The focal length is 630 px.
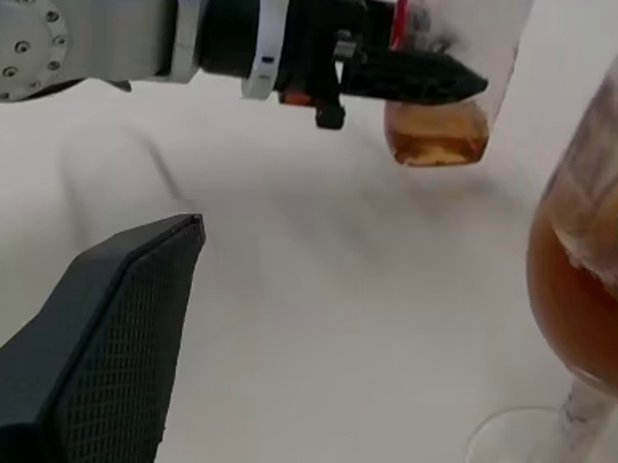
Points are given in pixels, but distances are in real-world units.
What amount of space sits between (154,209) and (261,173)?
68mm

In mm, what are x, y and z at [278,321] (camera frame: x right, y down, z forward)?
(-14, 42, 307)

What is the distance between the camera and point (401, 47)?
30.7cm

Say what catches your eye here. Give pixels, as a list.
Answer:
- wine glass [594,310]

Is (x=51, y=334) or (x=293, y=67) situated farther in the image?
(x=293, y=67)

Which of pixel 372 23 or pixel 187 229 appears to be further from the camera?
pixel 372 23

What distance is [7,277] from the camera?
1.074 feet

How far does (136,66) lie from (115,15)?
0.097 feet

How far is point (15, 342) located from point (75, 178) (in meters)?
0.34

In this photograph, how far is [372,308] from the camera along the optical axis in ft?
1.03

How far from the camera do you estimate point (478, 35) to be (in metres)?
0.30

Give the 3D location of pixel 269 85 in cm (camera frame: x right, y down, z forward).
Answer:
(-1.9, -7.2, 30.6)

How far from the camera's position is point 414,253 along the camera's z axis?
0.34m

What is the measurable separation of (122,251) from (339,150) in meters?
0.34

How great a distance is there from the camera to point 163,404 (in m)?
0.09

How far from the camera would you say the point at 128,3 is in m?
0.26

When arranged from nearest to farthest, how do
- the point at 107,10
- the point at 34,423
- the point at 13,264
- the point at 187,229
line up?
the point at 34,423 → the point at 187,229 → the point at 107,10 → the point at 13,264

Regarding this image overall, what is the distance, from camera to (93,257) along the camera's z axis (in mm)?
82
